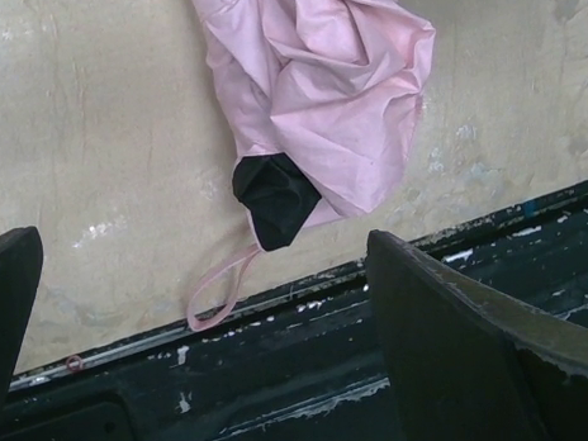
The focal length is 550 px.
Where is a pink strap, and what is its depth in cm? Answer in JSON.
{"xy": [242, 259], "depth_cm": 29.6}
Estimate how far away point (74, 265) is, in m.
0.281
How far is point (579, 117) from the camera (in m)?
0.317
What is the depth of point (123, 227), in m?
0.282
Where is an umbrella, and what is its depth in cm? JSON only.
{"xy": [317, 44], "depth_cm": 21.5}
